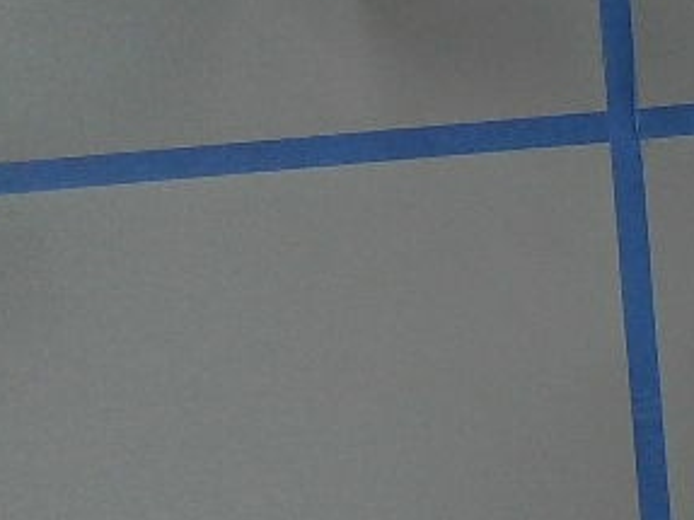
what is distance of the surface at x=293, y=349 to the camera
[cm] A rough figure will do.
37
At what distance from the camera does the surface at x=419, y=310 appear? [cm] A rough figure will do.
36
What's the depth of the surface at x=155, y=402 in this frame? [cm] A rough figure will do.
37
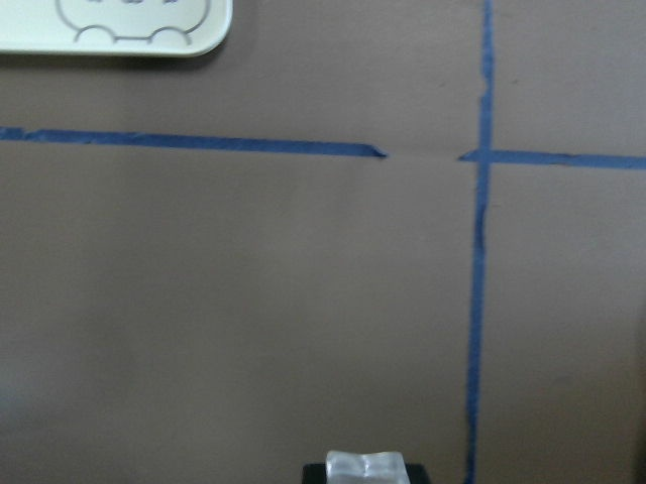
what is distance of the surface at x=626, y=261 to the camera
[cm] A rough figure will do.
36
At what distance from the camera does the surface at x=473, y=280 appear? [cm] A rough figure will do.
36
What's the depth of the surface at x=202, y=172 in this frame? [cm] A rough figure will do.
35
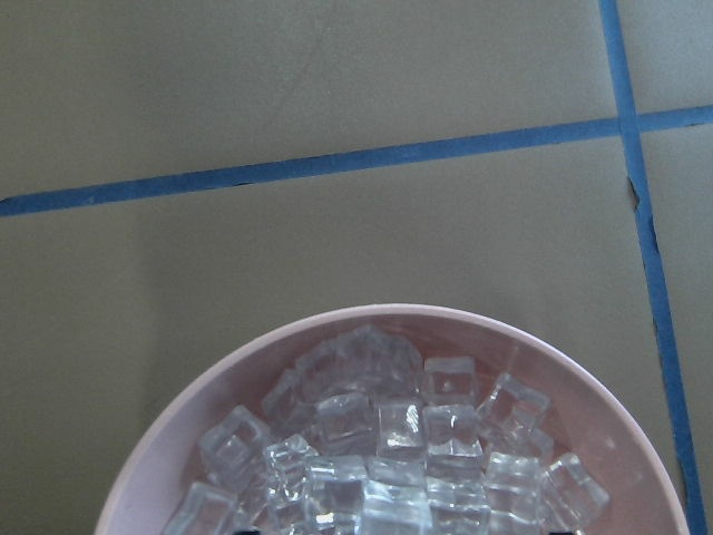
what is distance of the surface at x=456, y=44 to the camera
[cm] A rough figure will do.
28
At what distance from the camera does the surface at x=323, y=30 appear? [cm] A rough figure will do.
28
What's the depth of the surface at x=449, y=299 in this frame? [cm] A rough figure will do.
27
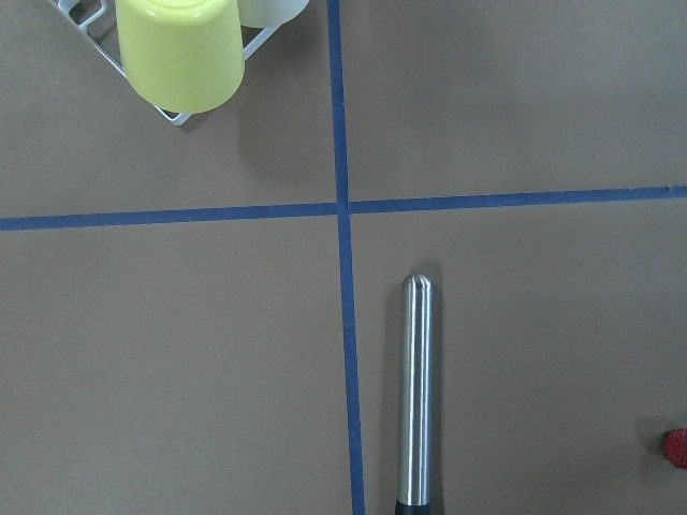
what is distance of the surface at x=503, y=168 to the camera
[cm] A rough figure will do.
40
At what distance from the camera does the surface at x=647, y=277 appear? [cm] A rough figure will do.
40
What's the depth of the surface at x=585, y=138 in this frame? [cm] A rough figure will do.
40
